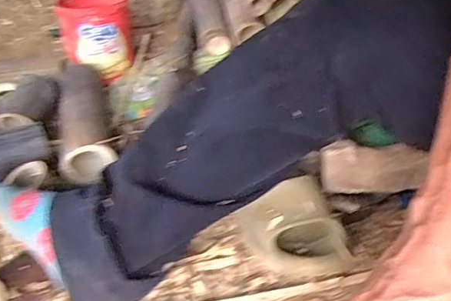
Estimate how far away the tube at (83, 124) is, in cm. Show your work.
Edge pixels: (85, 64), (89, 183)
Physical size ≈ 19.6 cm
Size in pixels = sqrt((89 - 85)^2 + (183 - 64)^2) = 119 px
Focal length ≈ 450 px
Depth = focal length * physical size / size in pixels = 450 * 19.6 / 119 = 74.1 cm
